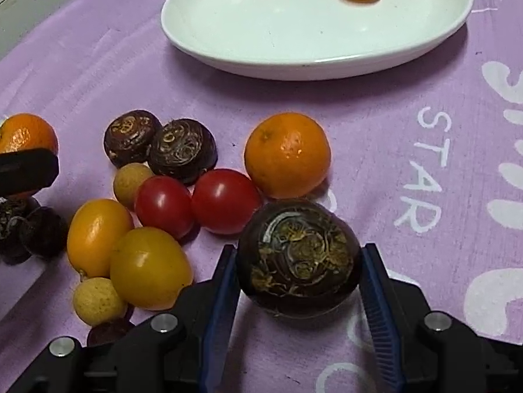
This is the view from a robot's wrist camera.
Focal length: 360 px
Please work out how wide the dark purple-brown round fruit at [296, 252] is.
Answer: Best guess: 0.038 m.
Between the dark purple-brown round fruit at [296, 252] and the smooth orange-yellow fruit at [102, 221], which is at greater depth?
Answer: I'd go with the smooth orange-yellow fruit.
